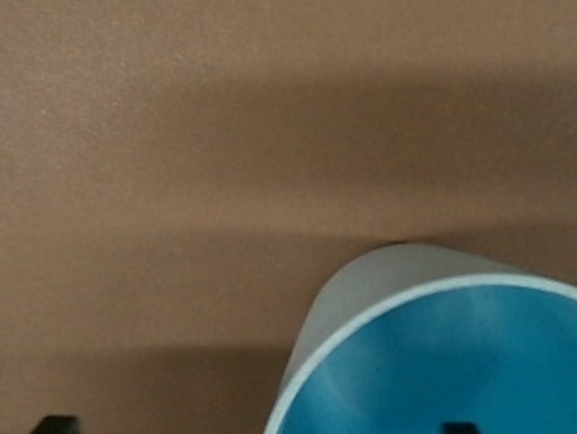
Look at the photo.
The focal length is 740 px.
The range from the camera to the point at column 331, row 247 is 20.1 cm.
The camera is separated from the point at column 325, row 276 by 20.2 cm.
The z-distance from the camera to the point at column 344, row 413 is 20.7 cm.
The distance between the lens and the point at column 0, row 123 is 19.6 cm.
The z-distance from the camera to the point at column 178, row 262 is 20.1 cm.
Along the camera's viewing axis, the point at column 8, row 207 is 19.9 cm out.
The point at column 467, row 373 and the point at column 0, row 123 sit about 14.3 cm from each other.
